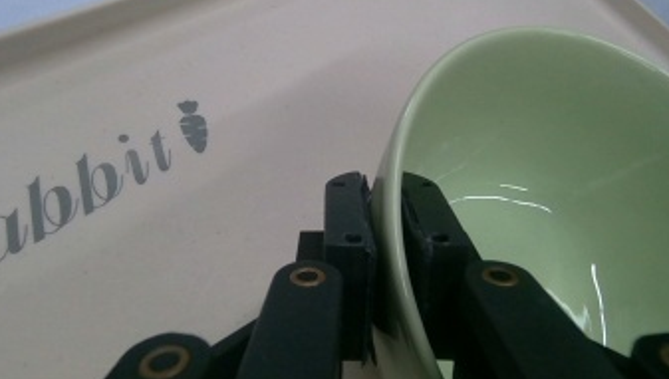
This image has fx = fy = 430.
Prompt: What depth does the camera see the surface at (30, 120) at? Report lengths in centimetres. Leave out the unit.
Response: 12.6

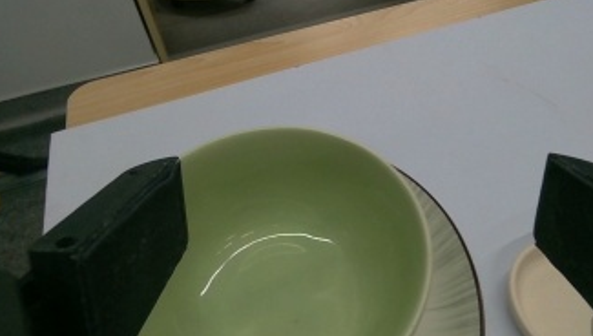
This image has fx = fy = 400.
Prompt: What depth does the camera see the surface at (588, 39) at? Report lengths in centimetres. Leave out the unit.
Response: 34.6

